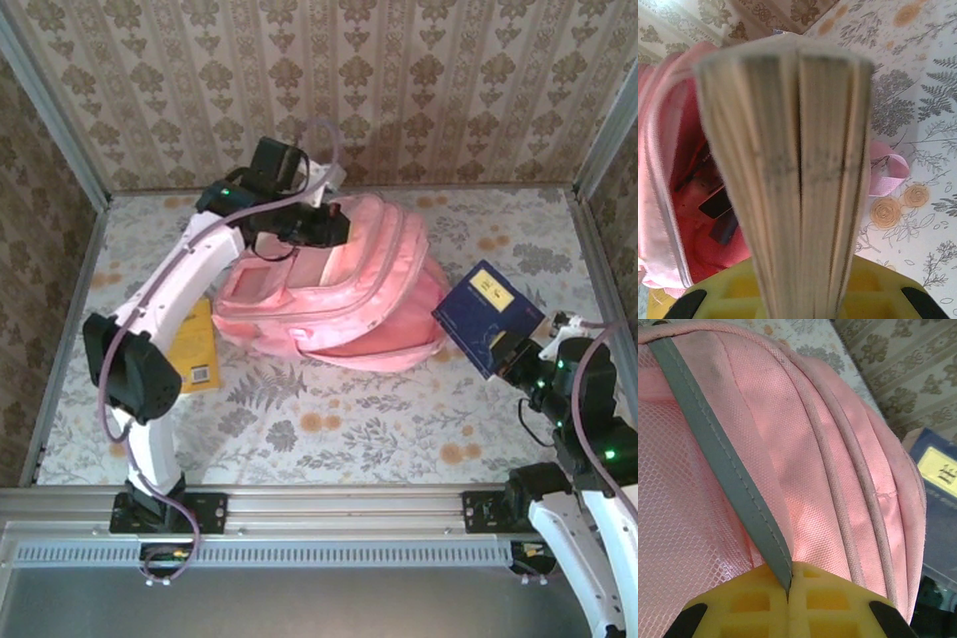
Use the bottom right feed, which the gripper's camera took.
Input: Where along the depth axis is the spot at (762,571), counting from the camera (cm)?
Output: Roughly 8.0 centimetres.
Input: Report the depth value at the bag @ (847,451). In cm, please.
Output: Roughly 14.8 centimetres.
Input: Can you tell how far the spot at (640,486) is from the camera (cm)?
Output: Roughly 9.9 centimetres.
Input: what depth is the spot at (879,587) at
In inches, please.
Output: Roughly 5.6 inches.
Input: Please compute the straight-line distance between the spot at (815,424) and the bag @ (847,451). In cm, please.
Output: Roughly 2.6 centimetres.
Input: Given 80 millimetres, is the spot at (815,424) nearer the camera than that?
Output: No.
